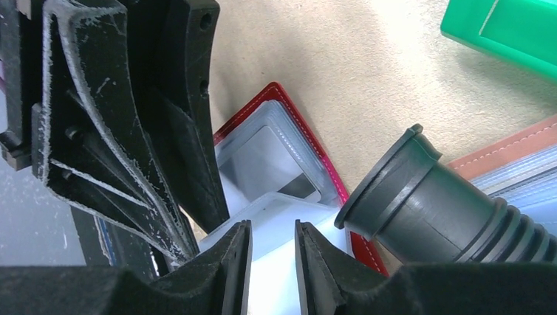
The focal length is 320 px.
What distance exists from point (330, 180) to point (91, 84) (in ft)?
0.44

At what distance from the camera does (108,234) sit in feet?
1.07

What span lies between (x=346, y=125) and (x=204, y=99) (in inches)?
3.27

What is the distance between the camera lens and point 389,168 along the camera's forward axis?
0.11 meters

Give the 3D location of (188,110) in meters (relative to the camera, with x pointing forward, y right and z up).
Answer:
(0.159, -0.044, 0.023)

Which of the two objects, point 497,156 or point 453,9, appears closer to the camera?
point 453,9

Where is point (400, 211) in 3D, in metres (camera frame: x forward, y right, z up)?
(0.114, 0.043, -0.019)

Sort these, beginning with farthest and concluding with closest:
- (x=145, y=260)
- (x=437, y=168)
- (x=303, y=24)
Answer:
(x=145, y=260)
(x=303, y=24)
(x=437, y=168)

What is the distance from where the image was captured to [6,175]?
0.45 m

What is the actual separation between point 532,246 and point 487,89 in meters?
0.08

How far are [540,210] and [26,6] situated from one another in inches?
7.85

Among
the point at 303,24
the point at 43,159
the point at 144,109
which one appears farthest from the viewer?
the point at 303,24

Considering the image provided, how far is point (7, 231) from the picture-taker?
18.24 inches

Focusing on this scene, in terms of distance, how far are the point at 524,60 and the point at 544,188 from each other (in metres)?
0.05

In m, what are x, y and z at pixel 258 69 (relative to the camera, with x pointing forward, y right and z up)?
(0.221, -0.014, 0.060)

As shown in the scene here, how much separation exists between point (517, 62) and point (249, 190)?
15.1 centimetres

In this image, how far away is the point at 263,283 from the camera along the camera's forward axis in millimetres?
232

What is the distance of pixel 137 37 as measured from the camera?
0.14 m

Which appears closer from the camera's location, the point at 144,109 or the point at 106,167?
the point at 106,167

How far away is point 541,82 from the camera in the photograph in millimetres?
142

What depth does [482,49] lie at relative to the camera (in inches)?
5.00

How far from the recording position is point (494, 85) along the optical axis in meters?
0.15

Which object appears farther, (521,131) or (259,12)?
(259,12)
